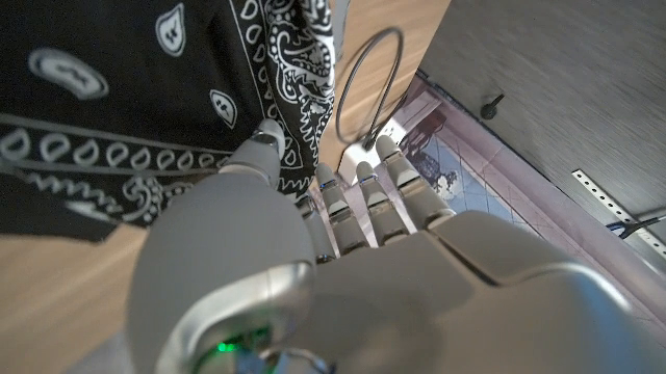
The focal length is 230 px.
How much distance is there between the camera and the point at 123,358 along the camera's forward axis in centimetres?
32.5

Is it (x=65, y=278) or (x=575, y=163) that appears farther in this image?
(x=575, y=163)

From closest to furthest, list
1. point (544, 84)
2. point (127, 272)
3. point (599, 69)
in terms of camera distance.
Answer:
point (127, 272)
point (599, 69)
point (544, 84)

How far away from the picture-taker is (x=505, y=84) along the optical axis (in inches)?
45.28

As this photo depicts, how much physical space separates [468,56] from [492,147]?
976 mm

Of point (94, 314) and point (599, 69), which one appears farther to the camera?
point (599, 69)

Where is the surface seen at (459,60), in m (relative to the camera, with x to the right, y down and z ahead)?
(0.708, -0.657, 1.250)

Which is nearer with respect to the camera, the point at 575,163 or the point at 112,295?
the point at 112,295

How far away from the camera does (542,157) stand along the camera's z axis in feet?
3.818

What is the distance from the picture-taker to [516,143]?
1.221m

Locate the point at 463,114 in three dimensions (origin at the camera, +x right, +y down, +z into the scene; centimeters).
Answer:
(31.3, -16.6, 53.5)

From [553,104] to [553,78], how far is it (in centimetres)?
10.5

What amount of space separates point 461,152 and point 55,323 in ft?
2.181

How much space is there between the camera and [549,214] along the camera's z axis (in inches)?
18.79

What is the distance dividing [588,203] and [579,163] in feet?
0.624

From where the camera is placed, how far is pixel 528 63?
3.467 feet

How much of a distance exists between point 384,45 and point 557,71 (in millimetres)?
1201

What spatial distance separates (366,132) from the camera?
0.454 m

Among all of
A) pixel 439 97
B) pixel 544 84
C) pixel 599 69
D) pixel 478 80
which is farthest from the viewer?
pixel 478 80

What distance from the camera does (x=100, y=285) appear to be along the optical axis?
236mm

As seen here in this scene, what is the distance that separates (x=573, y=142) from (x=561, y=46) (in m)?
0.394

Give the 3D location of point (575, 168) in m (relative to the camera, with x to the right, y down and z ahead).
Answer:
(1.166, -0.105, 1.090)

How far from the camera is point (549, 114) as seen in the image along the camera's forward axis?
42.42 inches
